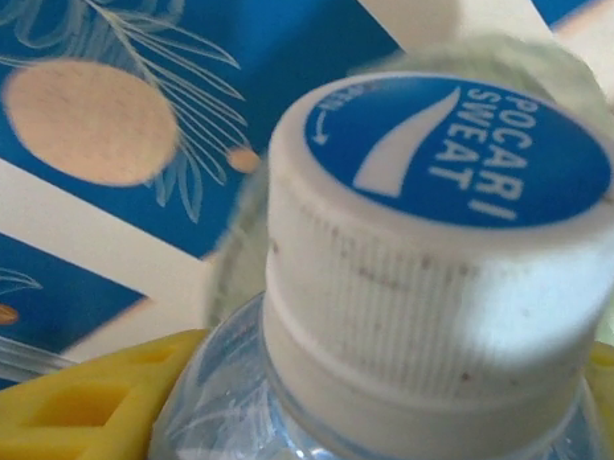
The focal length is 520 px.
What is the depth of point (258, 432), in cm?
6.7
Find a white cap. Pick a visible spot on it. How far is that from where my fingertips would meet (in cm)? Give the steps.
Where the fingertips would meet: pixel (382, 358), depth ≈ 9.4 cm
White cap: pixel (451, 220), depth ≈ 5.6 cm
Forward = object depth - fingertip depth = 5.6 - 9.4 = -3.8 cm
Right of the fingertips ≈ 0.7 cm
Down from the fingertips ≈ -2.9 cm
Straight-line distance = sqrt(forward^2 + right^2 + down^2) = sqrt((-3.8)^2 + 0.7^2 + (-2.9)^2) = 4.8 cm
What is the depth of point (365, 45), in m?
0.51
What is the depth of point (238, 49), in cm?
50.1
